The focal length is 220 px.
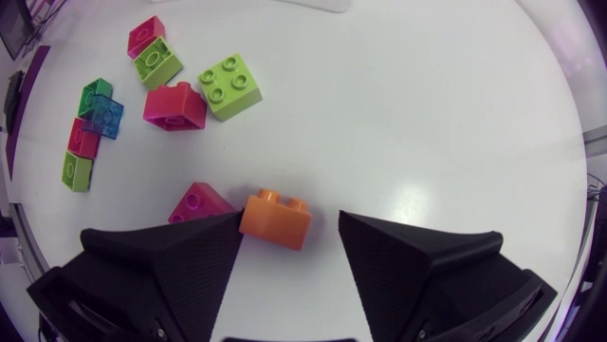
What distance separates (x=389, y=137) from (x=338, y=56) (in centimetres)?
6.9

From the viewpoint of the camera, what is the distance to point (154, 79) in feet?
0.418

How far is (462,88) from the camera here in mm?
140

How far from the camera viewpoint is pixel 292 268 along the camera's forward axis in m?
0.125

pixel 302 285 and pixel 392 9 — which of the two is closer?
pixel 302 285

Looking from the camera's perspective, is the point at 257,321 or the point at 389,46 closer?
the point at 257,321

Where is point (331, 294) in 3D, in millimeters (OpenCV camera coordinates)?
(24, 89, 121)

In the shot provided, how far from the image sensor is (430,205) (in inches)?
5.04

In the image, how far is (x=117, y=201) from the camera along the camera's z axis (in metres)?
0.132

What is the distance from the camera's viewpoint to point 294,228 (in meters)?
0.103

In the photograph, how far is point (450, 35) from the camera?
0.488 feet

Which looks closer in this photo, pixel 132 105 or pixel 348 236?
pixel 348 236

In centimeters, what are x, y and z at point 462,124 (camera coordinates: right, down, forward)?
(13.7, -2.9, 13.6)

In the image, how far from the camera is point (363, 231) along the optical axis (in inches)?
3.32

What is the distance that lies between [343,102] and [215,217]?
0.106 metres

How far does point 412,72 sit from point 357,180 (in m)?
0.097

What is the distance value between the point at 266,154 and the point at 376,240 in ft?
0.279

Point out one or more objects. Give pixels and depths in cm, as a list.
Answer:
- orange brick (275, 218): 10.4 cm
- pink-red brick (198, 201): 11.0 cm
